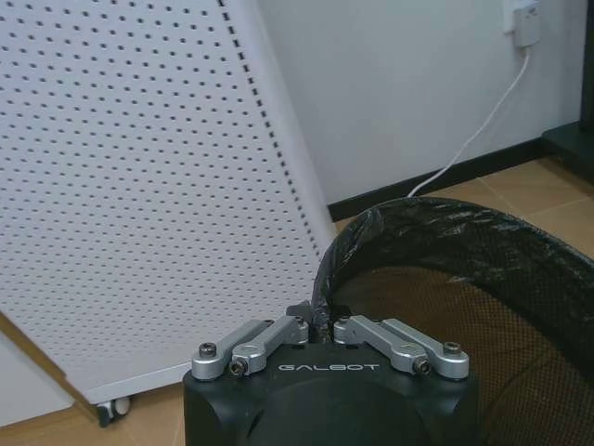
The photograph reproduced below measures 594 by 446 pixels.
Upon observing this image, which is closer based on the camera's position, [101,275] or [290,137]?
[290,137]

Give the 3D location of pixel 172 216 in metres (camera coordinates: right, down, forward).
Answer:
(-0.174, -0.015, 0.508)

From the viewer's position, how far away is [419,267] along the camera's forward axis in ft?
0.988

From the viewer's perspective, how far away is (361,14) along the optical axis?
0.819 m

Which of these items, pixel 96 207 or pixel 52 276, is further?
pixel 52 276

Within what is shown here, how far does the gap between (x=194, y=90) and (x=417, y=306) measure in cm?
33.8

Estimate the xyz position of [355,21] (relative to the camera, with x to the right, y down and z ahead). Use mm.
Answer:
(131, -468, 827)

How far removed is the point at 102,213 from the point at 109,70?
0.624 feet

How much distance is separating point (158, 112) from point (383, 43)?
628 mm

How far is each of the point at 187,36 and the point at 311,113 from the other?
56.0 centimetres

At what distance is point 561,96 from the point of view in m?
0.925

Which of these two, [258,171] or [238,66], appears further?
[258,171]

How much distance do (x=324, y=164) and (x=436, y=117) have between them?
31.5 cm

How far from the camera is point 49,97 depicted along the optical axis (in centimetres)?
42.3

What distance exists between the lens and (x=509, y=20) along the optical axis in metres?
0.828

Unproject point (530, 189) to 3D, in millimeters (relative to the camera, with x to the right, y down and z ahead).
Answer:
(584, -97, 910)

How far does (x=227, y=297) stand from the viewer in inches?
23.02

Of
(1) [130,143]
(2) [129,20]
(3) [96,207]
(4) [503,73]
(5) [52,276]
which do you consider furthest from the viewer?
(4) [503,73]

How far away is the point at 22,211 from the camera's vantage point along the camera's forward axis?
494 mm

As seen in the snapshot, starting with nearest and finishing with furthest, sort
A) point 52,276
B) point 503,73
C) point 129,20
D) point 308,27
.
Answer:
1. point 129,20
2. point 52,276
3. point 308,27
4. point 503,73

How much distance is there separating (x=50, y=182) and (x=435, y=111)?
0.854 meters

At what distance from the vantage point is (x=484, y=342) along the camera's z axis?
289mm

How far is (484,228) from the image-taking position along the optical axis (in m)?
0.273
